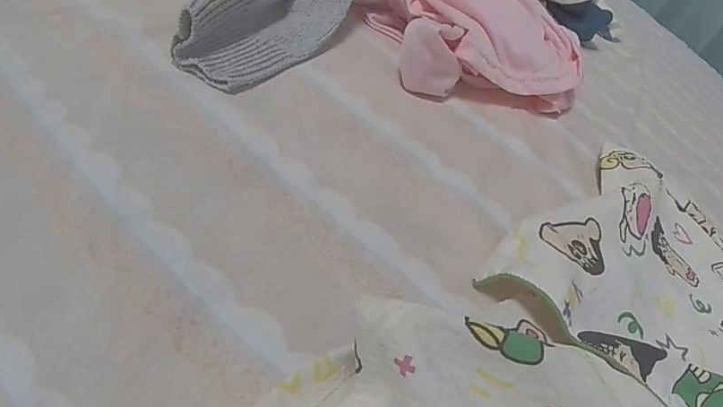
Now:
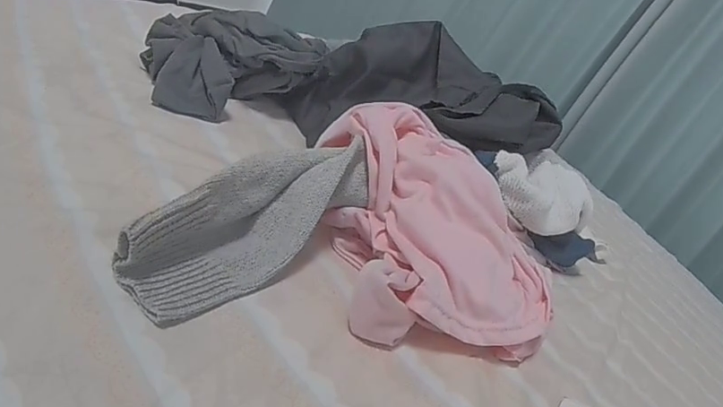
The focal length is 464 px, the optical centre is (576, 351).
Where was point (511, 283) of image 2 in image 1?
[543, 41]
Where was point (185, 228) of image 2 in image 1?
[237, 6]
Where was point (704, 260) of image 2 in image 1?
[712, 53]
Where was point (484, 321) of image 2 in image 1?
[524, 72]
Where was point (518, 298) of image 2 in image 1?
[552, 53]
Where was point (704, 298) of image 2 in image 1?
[718, 84]
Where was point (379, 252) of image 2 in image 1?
[416, 16]
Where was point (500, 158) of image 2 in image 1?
out of view
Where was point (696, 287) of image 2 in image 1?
[709, 73]
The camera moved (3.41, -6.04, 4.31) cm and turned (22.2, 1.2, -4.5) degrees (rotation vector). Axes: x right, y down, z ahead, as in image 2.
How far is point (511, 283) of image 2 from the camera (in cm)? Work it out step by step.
Match in image 1: (543, 41)
Lens distortion: too large to triangulate
Depth by eye ~ 39.5 cm
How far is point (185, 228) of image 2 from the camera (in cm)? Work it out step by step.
Match in image 1: (237, 6)
Lens distortion: too large to triangulate
Depth by eye ~ 21.8 cm
